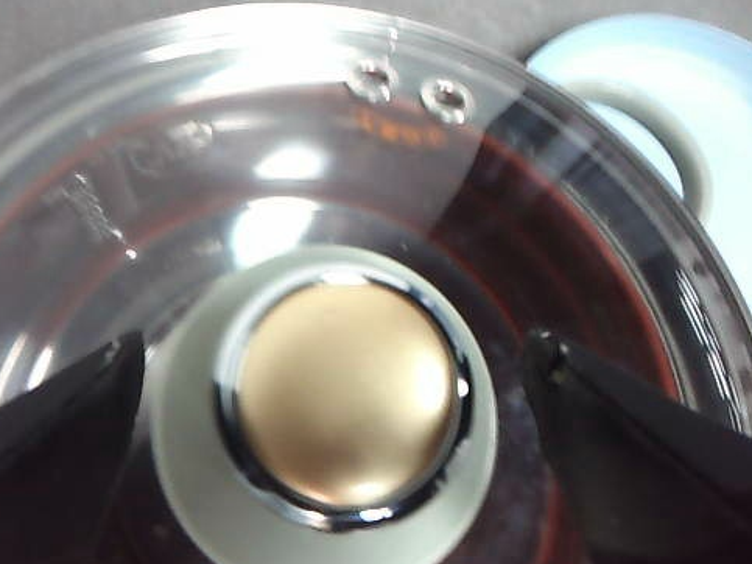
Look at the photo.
**Question:** How close are the fingertips to the knob @ x=338, y=410, distance-wise? No need to be exact.
**Answer:** 2 cm

